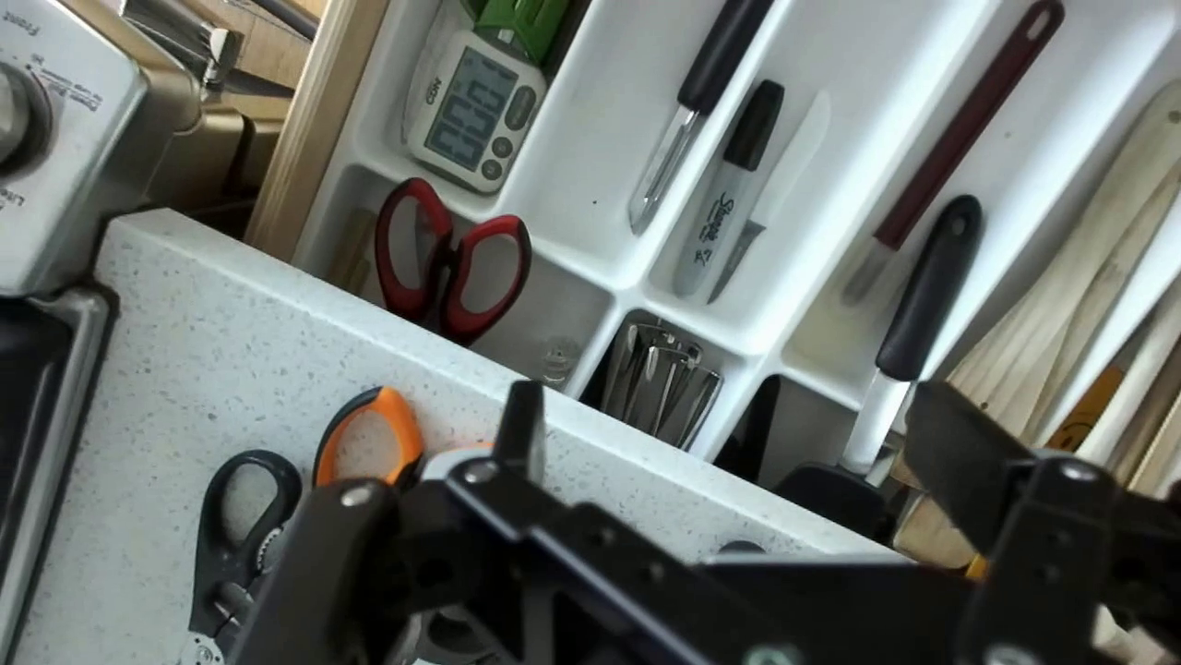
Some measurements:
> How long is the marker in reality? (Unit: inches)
5 inches
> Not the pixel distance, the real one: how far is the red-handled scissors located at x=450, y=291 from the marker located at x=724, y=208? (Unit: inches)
7 inches
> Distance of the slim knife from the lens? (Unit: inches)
16 inches
